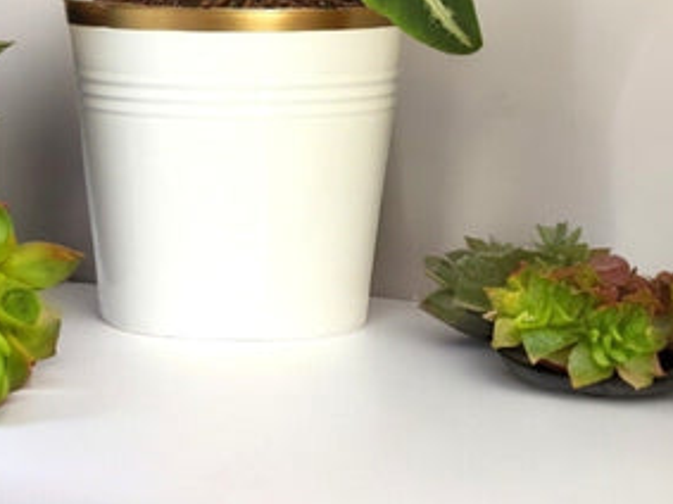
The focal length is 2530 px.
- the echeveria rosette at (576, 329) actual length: 6.8 cm
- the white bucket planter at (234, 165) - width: 13.8 cm
